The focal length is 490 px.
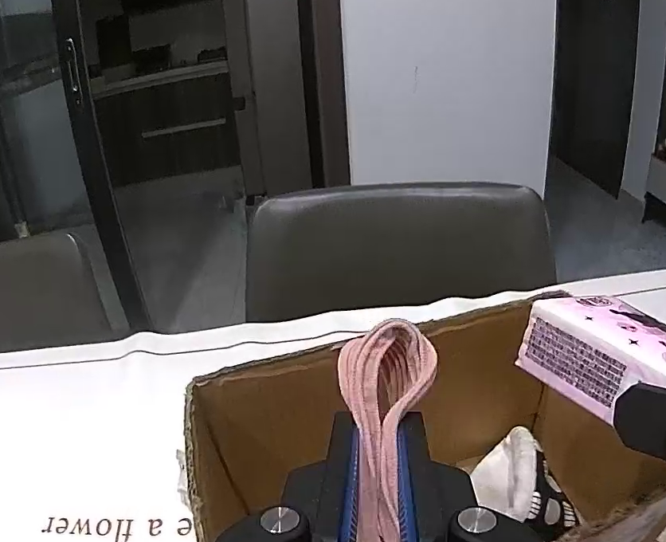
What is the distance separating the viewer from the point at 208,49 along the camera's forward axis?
3093 millimetres

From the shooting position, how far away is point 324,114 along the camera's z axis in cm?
123.2

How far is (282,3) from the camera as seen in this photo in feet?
3.973

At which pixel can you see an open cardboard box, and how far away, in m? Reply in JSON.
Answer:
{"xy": [256, 438], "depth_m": 0.267}

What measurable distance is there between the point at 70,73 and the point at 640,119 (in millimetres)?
2616

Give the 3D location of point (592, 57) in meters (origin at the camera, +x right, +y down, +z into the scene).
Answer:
(1.600, -1.385, 2.579)

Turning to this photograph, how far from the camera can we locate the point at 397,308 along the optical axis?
544mm

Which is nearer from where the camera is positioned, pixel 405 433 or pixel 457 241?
pixel 405 433

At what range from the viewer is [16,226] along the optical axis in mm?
1381

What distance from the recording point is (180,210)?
109.18 inches

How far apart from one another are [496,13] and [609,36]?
1.855m

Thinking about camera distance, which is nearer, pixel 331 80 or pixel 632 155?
pixel 331 80

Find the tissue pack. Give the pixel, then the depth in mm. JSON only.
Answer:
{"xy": [614, 359], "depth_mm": 120}

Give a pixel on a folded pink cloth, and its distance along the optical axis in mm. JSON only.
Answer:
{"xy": [387, 375], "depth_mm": 122}

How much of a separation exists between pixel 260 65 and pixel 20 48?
0.753 meters

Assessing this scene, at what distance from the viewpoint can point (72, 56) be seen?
3.749 ft

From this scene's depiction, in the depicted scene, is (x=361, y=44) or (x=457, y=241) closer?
(x=457, y=241)

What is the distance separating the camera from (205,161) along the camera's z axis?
3.171 metres

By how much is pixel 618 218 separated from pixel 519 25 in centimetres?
165.0

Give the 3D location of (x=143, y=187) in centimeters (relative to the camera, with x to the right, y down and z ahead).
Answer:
(-132.0, -58.7, 320.6)
